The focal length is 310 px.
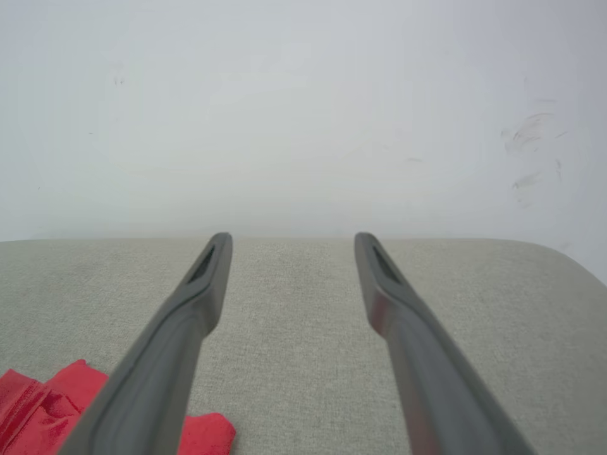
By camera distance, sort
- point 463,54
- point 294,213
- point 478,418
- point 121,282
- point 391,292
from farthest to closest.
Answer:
1. point 294,213
2. point 463,54
3. point 121,282
4. point 391,292
5. point 478,418

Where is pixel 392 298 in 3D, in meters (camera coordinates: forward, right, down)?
(0.081, 0.023, 0.018)

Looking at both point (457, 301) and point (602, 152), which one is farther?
point (602, 152)

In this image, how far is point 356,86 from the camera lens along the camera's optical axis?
1.783 feet

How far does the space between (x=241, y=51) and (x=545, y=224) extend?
67.8 centimetres

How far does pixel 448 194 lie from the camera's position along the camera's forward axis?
24.42 inches

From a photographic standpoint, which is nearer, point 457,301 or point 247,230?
point 457,301

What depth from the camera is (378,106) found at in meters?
0.556

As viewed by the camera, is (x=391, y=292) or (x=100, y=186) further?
(x=100, y=186)

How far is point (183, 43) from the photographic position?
53.3 cm

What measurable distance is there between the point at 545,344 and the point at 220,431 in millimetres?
308

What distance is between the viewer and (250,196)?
662mm

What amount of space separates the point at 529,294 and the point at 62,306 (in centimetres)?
57.0

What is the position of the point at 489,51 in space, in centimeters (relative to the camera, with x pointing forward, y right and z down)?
(50.1, 30.2, -28.7)

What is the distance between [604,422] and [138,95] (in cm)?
77.6

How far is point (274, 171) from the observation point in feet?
2.071

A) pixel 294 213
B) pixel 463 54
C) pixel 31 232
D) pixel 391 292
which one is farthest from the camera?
pixel 31 232

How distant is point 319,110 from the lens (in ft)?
1.860

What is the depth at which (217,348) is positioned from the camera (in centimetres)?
30.6

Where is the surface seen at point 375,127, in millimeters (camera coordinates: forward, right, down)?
(573, 131, -184)

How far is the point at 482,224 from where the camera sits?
64.5 cm

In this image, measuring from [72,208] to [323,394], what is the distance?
780mm

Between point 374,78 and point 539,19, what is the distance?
0.261 meters
